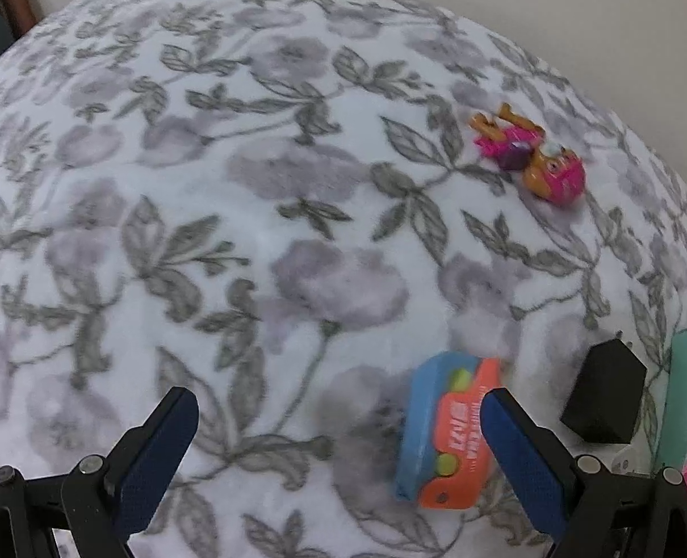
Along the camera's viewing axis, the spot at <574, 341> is 0.174 m out.
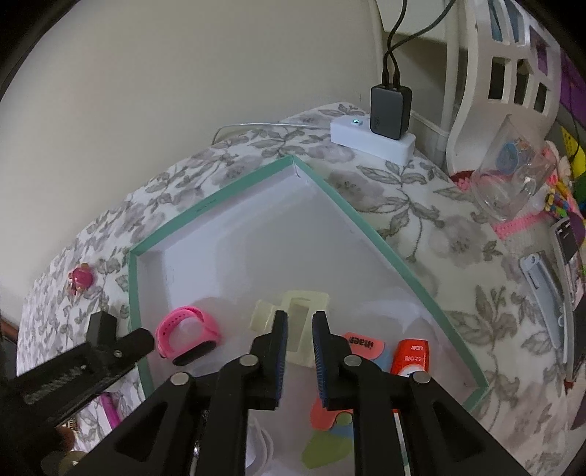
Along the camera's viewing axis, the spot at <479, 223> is 0.188 m out.
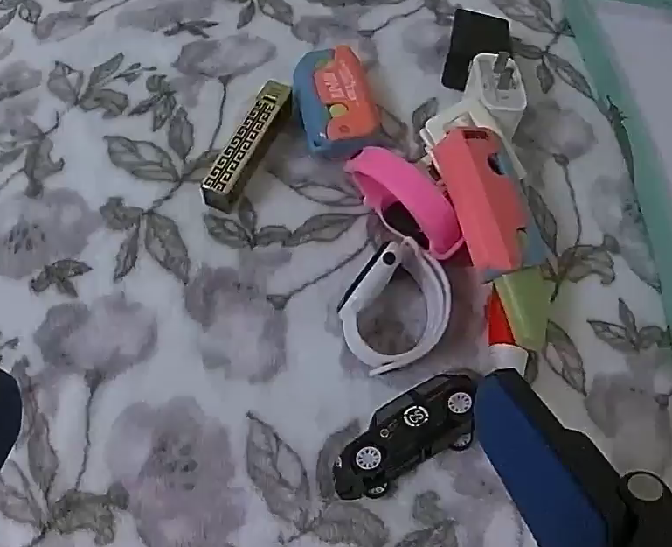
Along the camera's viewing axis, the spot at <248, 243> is 0.278 m out.
